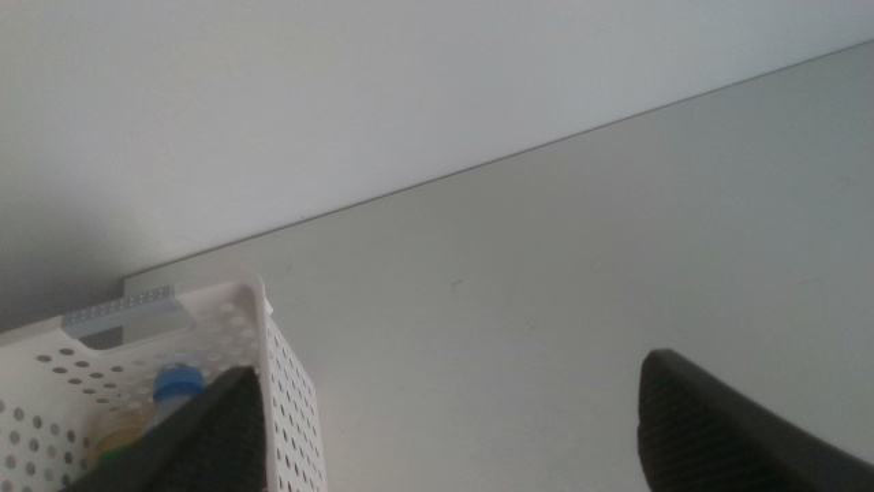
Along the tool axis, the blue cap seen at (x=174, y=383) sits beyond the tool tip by 258 mm.
